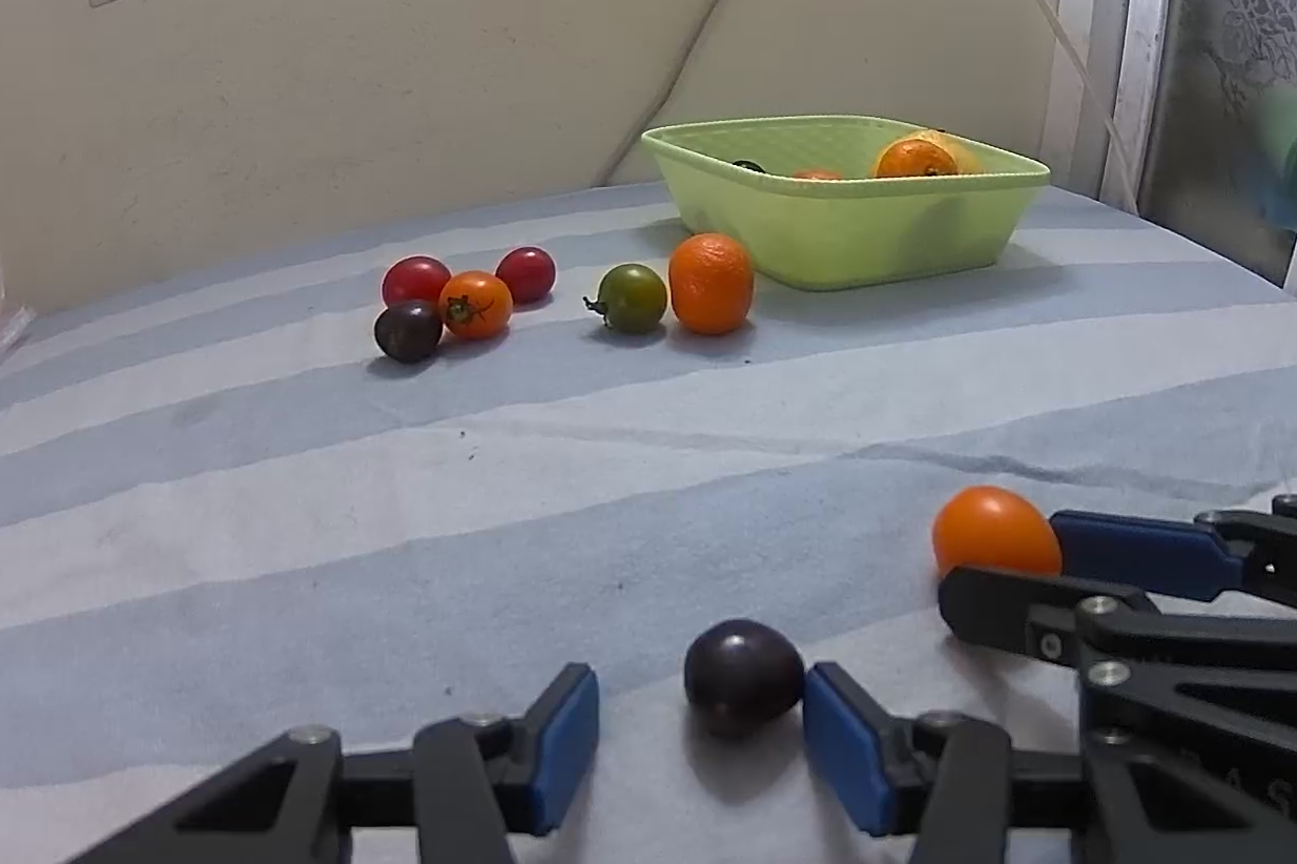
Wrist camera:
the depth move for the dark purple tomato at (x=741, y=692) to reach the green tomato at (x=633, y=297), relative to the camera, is farther
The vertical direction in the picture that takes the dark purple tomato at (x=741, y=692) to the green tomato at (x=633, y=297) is up.
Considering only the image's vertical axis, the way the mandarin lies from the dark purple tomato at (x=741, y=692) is up.
